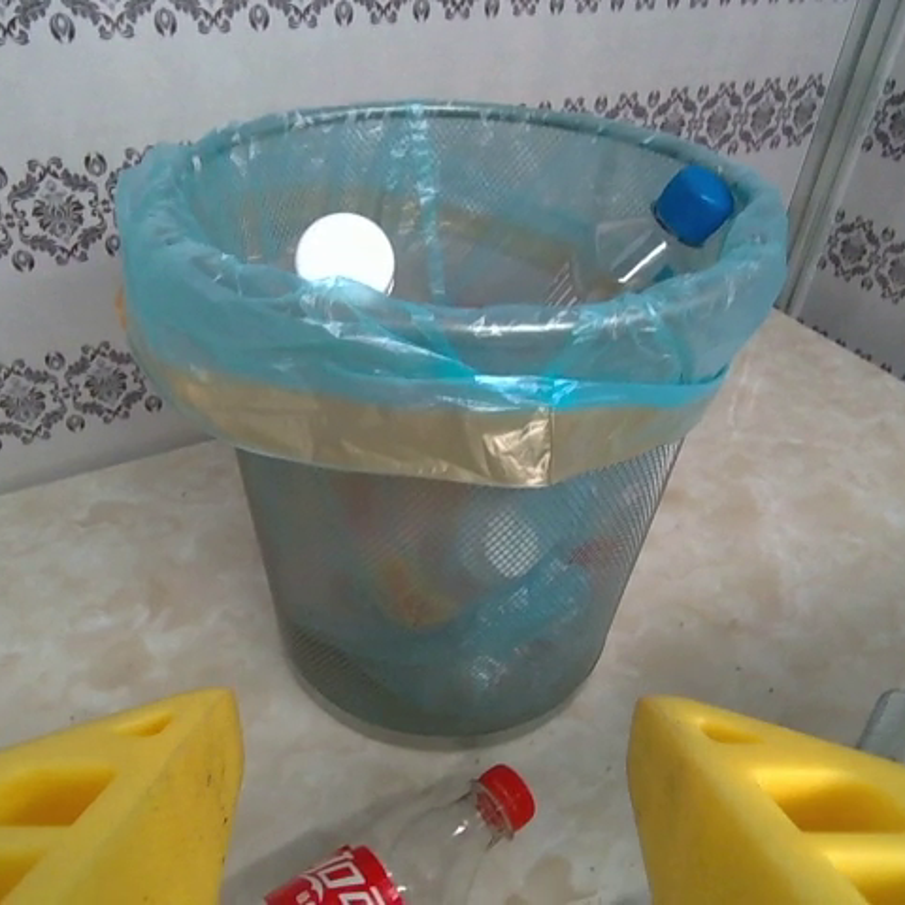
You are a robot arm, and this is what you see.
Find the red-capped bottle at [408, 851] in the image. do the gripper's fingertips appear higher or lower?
The gripper's fingertips are higher in the image.
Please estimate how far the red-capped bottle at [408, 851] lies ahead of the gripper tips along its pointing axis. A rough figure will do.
Around 15 cm to go.
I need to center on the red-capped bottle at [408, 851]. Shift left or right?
Left!
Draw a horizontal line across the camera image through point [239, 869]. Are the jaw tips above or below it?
The jaw tips appear above point [239, 869] in the camera image.
